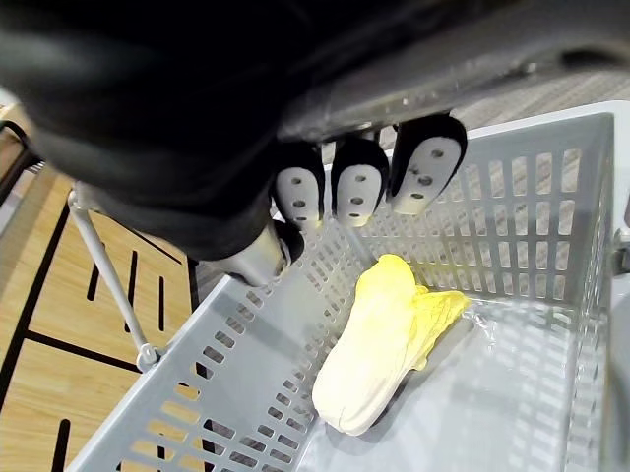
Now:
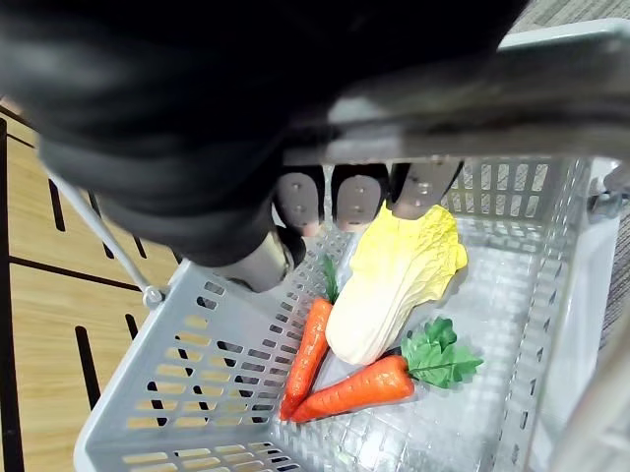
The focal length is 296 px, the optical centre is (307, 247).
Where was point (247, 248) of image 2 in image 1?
on the gripper
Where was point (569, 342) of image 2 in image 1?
out of view
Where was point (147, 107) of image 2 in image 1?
on the gripper
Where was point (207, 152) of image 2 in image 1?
on the gripper
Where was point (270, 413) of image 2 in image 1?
out of view
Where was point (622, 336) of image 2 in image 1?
out of view
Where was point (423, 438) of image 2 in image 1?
out of view
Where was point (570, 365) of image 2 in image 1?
out of view
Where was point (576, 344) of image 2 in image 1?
out of view
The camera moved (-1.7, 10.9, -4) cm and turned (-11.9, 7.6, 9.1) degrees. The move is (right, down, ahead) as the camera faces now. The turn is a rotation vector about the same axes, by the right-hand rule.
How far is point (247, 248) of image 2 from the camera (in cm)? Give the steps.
In image 1: it moves with the camera, so can't triangulate
Depth ≈ 8.3 cm
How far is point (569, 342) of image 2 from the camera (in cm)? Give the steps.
In image 1: out of view, so can't triangulate
Depth ≈ 12.9 cm
